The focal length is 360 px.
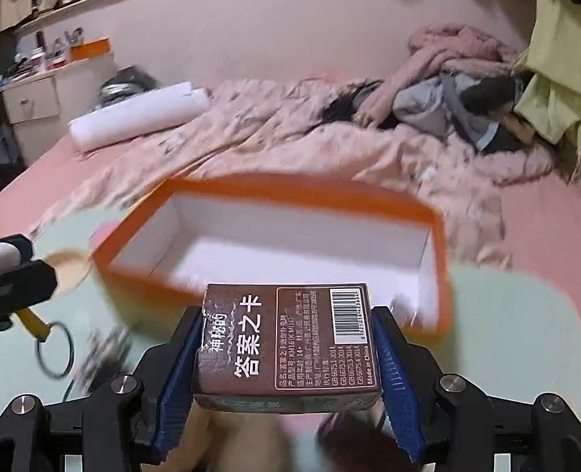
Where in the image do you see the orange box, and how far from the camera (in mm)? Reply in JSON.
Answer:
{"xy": [275, 242], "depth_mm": 329}

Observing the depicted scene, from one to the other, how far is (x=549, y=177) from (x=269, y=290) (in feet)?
3.45

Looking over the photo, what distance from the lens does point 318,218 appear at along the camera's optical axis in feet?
1.00

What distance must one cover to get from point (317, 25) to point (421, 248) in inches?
47.93

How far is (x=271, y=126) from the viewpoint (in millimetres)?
994

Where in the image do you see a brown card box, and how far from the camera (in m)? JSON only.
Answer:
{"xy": [290, 347], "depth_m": 0.102}

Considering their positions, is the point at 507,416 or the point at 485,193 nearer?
the point at 507,416

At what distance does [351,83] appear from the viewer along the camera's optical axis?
107.4 cm

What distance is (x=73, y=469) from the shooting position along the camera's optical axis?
0.519 feet

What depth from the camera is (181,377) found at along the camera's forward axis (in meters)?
0.08

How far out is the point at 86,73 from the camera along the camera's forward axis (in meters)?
1.26

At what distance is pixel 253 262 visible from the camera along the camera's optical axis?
0.32 m

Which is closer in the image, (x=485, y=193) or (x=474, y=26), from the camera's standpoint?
(x=485, y=193)

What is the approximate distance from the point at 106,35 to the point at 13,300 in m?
1.74

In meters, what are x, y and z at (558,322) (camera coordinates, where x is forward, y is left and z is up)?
(0.246, -0.239, -0.079)

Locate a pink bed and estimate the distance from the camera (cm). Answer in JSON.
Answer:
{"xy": [287, 126], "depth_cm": 98.6}

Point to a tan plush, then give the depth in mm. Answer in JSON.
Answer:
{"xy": [240, 451], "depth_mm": 160}

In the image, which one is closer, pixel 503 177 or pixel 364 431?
pixel 364 431

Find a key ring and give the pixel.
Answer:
(52, 349)

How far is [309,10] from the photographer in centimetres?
116.9

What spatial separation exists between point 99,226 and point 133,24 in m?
1.41

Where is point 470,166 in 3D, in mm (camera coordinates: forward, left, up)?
(799, -450, 170)
